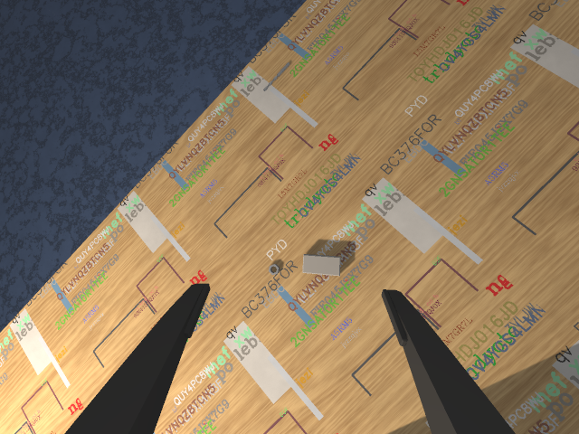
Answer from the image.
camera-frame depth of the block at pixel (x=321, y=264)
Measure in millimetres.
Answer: About 371mm.
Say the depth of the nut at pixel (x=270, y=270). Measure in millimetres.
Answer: About 402mm.
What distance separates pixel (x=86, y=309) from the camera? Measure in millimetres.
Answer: About 466mm.
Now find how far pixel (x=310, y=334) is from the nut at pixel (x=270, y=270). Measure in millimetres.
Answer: About 119mm.
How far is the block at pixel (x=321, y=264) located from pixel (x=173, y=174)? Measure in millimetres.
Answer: About 330mm.
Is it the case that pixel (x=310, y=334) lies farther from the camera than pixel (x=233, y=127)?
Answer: Nope.
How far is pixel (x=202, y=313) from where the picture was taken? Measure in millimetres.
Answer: About 422mm.
